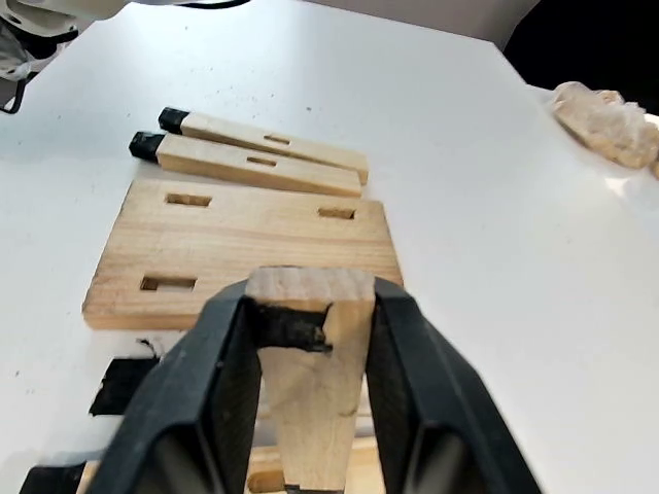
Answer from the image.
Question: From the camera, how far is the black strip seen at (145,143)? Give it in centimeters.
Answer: 31.0 cm

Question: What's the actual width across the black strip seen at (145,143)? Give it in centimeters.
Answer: 2.7 cm

